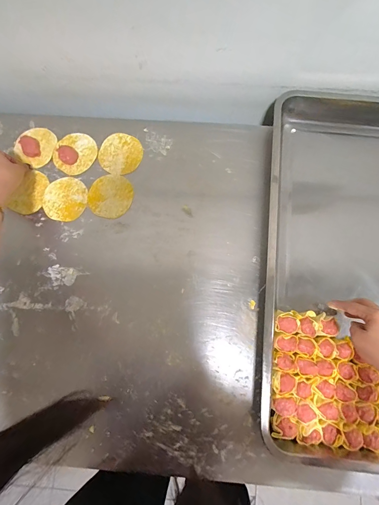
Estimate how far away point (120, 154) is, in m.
0.541
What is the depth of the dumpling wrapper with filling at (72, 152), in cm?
53.8
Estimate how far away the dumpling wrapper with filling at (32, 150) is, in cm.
54.5
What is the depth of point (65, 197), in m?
0.521
